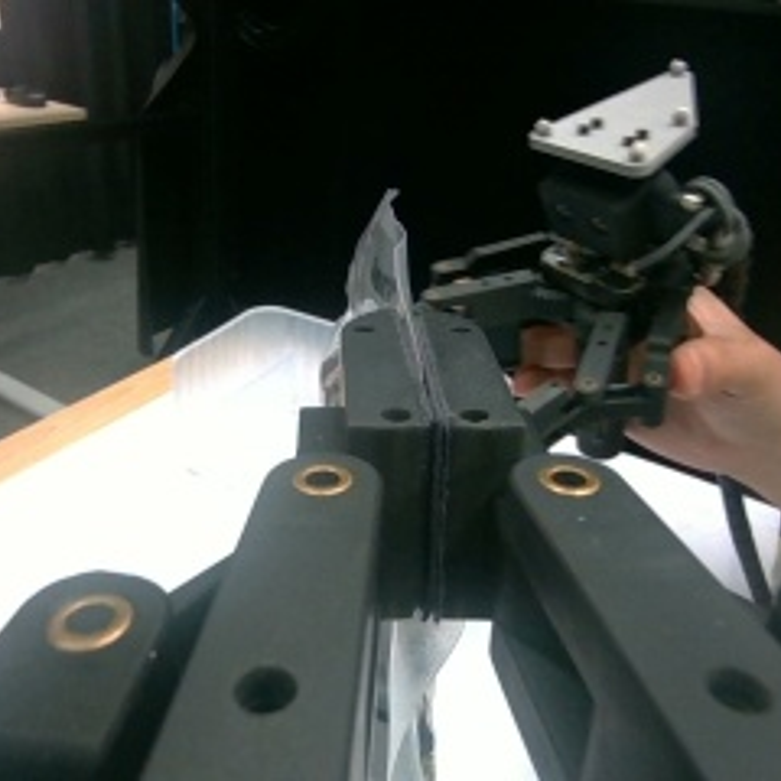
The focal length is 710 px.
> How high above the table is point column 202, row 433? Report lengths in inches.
2 in.
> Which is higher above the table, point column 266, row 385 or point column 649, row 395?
Point column 649, row 395.
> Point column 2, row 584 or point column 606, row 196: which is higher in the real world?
Point column 606, row 196.
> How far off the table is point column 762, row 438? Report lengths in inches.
7 in.
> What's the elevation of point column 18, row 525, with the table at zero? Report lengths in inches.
0 in.
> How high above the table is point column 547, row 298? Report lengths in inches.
9 in.
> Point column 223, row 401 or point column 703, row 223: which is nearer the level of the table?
Point column 223, row 401.
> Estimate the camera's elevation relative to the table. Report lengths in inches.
13 in.
